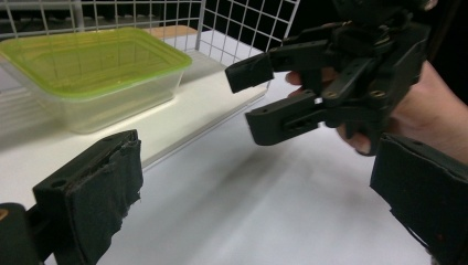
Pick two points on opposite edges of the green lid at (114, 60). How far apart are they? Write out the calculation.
True span: about 14.8 cm
Opposite edges: (22, 70), (185, 54)
Apparent span = sqrt((185 - 22)^2 + (70 - 54)^2) = 164 px
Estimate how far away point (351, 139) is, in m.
0.20
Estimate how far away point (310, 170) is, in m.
0.28
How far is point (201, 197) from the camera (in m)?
0.21
